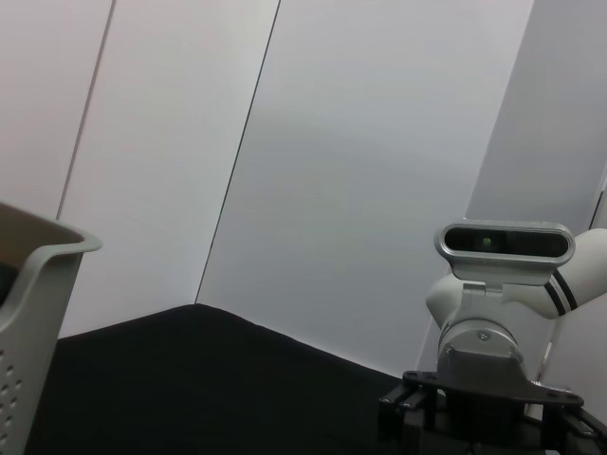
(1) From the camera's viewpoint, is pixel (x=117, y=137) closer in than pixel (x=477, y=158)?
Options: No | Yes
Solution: Yes
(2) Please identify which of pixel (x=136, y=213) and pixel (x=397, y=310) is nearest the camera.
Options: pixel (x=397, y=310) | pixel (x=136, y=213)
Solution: pixel (x=136, y=213)
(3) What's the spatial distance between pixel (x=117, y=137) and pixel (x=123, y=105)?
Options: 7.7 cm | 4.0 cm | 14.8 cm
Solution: 4.0 cm
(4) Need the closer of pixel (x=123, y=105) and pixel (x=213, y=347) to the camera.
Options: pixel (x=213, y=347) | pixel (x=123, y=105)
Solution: pixel (x=123, y=105)
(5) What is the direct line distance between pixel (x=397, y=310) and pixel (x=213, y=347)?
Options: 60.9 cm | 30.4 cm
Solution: 30.4 cm
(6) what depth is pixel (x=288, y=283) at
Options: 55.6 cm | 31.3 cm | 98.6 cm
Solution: 98.6 cm
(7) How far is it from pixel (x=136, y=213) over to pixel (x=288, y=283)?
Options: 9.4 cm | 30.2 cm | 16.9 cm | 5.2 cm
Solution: 30.2 cm
